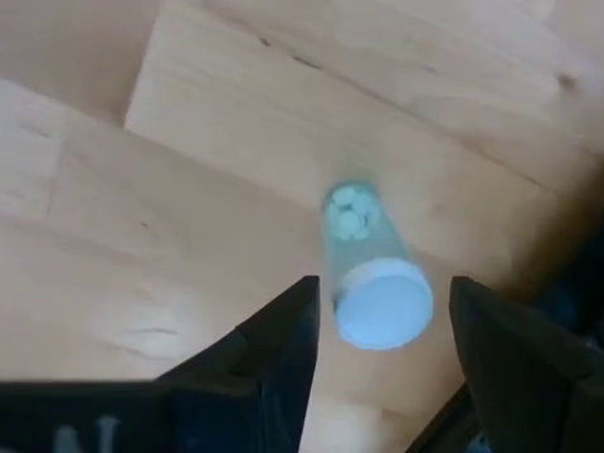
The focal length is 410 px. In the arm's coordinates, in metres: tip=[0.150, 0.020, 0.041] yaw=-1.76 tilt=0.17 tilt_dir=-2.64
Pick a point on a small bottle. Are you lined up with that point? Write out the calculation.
Small bottle: at (383, 291)
Spot straight below the gripper: (393, 291)
Error right in the picture ≈ -0.004 m
Error up in the picture ≈ 0.005 m
Picture right, in the arm's axes = (cos(yaw), sin(yaw)) = (cos(-1.76), sin(-1.76)) = (-0.188, -0.982)
Picture up, in the arm's axes = (-sin(yaw), cos(yaw)) = (0.982, -0.188)
Move = error right × picture right + error up × picture up = -0.004 × (-0.188, -0.982) + 0.005 × (0.982, -0.188) = (0.006, 0.003) m
Goal = tip + move = (0.150, 0.020) + (0.006, 0.003) = (0.156, 0.023) m
Length of the move = √(0.006² + 0.003²) = 0.007 m
Lined up (within 0.02 m)? 0.007 < 0.02, so yes
